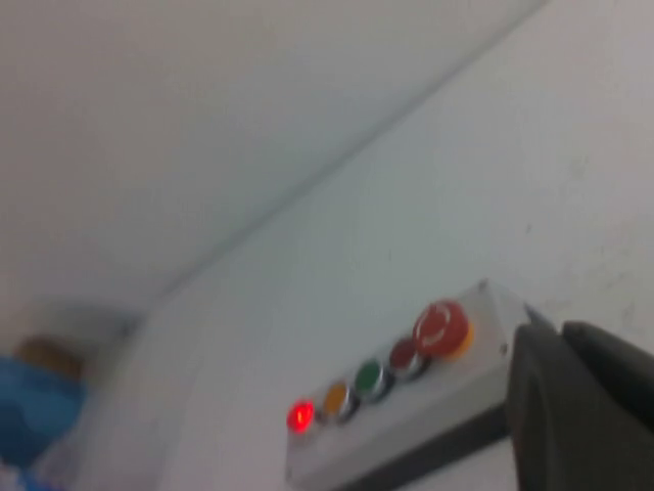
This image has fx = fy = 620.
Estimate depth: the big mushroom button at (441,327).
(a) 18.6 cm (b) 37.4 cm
(b)
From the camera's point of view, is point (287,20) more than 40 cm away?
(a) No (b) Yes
(b)
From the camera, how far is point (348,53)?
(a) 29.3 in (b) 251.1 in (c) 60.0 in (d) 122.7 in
(a)
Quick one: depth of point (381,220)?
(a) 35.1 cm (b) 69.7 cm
(b)
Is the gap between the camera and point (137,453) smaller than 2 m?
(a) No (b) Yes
(b)
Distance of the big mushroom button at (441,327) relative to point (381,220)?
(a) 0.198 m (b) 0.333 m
(b)
